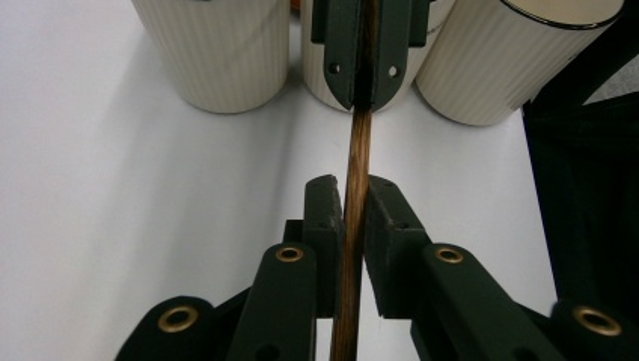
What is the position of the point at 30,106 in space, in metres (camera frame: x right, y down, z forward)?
(-0.200, -0.052, 0.225)

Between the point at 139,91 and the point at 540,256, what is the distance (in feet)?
0.979

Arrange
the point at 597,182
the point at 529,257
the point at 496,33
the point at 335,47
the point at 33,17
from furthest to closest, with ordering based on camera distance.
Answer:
the point at 597,182 → the point at 33,17 → the point at 529,257 → the point at 496,33 → the point at 335,47

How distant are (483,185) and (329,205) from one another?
0.596 ft

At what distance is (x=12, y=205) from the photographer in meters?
0.197

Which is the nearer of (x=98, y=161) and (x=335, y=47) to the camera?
(x=335, y=47)

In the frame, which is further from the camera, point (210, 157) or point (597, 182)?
point (597, 182)

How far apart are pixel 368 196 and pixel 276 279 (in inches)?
1.53

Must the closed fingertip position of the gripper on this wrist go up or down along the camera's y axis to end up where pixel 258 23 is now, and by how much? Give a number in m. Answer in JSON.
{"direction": "up", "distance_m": 0.091}

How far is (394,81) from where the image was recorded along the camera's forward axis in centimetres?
8.9

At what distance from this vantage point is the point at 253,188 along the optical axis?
0.702ft

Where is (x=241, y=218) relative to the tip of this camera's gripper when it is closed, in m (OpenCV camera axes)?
(-0.058, 0.016, 0.092)

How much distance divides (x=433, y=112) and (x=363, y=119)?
172 millimetres

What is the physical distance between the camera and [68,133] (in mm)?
219

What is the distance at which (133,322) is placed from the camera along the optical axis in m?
0.177

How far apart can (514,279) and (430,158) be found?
9.4 cm

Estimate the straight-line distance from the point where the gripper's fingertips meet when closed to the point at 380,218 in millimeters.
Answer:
33

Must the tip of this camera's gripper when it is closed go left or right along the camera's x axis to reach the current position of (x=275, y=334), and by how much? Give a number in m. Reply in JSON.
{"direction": "left", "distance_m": 0.016}

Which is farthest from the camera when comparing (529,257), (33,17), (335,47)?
(33,17)

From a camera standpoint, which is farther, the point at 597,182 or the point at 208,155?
the point at 597,182

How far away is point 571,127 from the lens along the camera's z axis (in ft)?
1.099

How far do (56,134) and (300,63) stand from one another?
17.7cm

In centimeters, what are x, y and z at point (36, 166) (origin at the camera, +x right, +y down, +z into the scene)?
(-18.1, -0.9, 20.8)

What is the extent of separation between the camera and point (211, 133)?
0.746ft

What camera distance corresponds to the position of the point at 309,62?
0.220 meters

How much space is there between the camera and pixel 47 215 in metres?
0.196

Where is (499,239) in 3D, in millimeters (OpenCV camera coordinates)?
(118, 39, 214)
